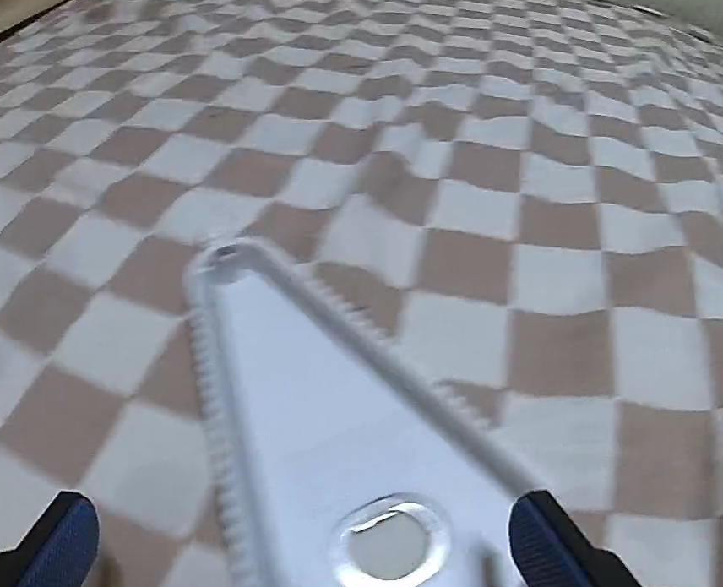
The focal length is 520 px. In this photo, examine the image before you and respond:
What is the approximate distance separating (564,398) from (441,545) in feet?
0.211

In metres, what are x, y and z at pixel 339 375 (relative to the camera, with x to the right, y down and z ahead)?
(-0.007, 0.026, 0.164)

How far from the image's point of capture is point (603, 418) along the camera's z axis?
15.1 centimetres

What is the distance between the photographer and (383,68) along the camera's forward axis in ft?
1.118

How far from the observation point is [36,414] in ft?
0.478

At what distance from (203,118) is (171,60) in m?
0.113

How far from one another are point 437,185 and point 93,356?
16.5 cm

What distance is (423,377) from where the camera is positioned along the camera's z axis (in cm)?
16.3

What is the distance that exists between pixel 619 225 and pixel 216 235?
7.11 inches

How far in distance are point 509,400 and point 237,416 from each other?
85 millimetres

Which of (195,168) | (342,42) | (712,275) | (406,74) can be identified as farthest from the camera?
(342,42)

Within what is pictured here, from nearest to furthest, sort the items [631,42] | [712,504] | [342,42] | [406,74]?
1. [712,504]
2. [406,74]
3. [342,42]
4. [631,42]

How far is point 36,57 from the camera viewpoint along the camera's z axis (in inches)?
14.92

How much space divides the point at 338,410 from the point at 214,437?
0.126 ft

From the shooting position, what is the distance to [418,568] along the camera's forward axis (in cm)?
11.9

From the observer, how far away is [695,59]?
0.461m

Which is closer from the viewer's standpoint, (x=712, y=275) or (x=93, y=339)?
(x=93, y=339)

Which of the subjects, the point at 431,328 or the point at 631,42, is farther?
the point at 631,42

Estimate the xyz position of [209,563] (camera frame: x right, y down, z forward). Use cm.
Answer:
(-3.9, 7.1, 12.0)

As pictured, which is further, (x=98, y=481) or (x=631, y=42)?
(x=631, y=42)

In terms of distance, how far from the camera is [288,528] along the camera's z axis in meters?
0.125

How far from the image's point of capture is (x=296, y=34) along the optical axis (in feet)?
1.284

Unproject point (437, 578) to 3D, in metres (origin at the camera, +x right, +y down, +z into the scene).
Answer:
(0.021, 0.072, 0.117)
